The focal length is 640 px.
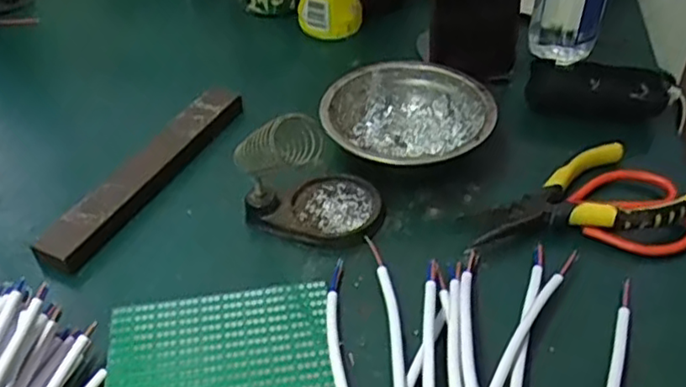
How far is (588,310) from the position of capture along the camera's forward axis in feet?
1.251

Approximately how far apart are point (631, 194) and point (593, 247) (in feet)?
0.221

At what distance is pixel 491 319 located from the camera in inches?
14.79

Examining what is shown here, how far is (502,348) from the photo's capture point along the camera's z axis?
35.2 centimetres

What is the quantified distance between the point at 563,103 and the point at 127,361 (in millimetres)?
378

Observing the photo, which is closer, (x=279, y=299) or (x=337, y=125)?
(x=279, y=299)

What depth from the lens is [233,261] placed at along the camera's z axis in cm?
42.8

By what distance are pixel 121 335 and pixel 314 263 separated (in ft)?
0.409

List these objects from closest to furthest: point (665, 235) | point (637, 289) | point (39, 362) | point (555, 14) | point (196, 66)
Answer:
1. point (39, 362)
2. point (637, 289)
3. point (665, 235)
4. point (555, 14)
5. point (196, 66)

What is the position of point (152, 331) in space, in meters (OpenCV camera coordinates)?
(-0.111, 0.080, 0.376)

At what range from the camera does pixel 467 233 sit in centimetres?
43.8

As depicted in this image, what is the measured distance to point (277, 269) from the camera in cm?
41.8

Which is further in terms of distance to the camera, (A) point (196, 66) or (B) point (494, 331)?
(A) point (196, 66)

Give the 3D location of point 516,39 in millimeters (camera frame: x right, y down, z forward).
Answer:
(153, -135, 567)

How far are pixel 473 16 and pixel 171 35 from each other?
36.1 centimetres

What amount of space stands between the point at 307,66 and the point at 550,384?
372 mm

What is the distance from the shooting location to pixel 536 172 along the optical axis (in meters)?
0.505

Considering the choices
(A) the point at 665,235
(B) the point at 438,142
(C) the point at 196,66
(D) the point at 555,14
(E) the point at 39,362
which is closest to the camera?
(E) the point at 39,362

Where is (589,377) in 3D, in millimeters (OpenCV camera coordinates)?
(137, 102, 358)

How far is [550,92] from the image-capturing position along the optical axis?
521mm

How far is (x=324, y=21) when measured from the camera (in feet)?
1.996

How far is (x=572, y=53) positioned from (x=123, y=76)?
19.51 inches

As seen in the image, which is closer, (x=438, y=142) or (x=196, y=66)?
(x=438, y=142)
